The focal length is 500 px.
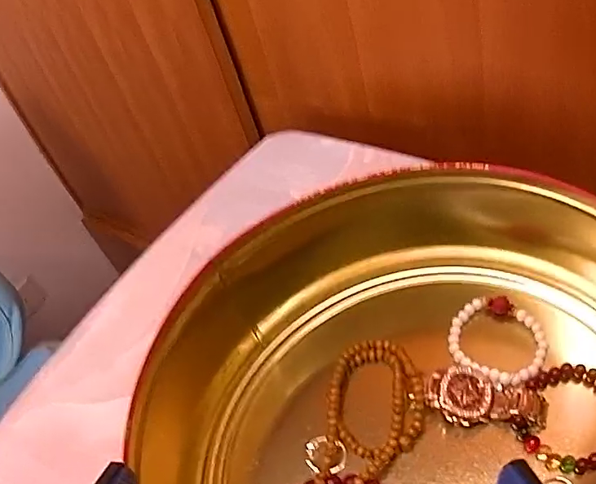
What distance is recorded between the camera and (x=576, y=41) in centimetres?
30.0

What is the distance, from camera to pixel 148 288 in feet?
1.22

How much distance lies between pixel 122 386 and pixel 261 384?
106mm

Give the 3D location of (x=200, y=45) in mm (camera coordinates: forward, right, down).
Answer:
(514, -106, -220)

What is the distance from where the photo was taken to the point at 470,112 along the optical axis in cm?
40.8

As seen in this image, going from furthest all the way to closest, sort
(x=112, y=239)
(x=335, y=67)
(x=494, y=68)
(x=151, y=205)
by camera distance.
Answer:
(x=112, y=239), (x=151, y=205), (x=335, y=67), (x=494, y=68)

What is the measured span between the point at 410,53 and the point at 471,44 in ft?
0.20

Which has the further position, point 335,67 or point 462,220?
point 335,67

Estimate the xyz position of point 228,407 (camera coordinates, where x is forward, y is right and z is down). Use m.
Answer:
(0.269, -0.040, 0.093)

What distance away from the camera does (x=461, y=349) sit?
0.869 feet

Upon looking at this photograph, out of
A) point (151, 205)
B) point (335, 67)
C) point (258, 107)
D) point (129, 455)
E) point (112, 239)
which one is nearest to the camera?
point (129, 455)

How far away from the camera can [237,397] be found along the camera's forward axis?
0.27m

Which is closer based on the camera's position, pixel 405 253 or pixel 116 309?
pixel 405 253

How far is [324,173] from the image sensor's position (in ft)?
1.37

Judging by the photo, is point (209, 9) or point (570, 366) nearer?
point (570, 366)

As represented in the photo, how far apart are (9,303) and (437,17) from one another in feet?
2.47

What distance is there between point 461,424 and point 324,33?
1.197 ft

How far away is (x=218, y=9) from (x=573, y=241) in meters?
0.43

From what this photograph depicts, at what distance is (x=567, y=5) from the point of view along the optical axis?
0.29 meters

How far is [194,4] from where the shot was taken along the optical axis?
469mm

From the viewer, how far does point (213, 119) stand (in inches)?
23.62

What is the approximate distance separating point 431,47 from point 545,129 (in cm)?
11.5

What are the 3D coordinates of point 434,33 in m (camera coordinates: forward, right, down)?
(0.376, 0.108, -0.176)
